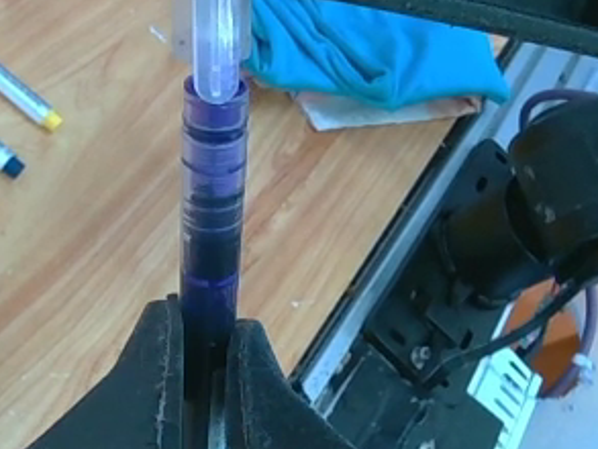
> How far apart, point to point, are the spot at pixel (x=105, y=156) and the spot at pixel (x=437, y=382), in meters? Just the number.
0.221
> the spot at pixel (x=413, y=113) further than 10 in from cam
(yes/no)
yes
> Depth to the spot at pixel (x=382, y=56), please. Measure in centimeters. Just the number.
50.1
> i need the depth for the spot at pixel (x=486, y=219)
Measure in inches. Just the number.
18.3
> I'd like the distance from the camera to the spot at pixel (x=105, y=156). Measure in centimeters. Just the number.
40.5
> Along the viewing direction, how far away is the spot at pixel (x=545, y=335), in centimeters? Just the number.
53.3
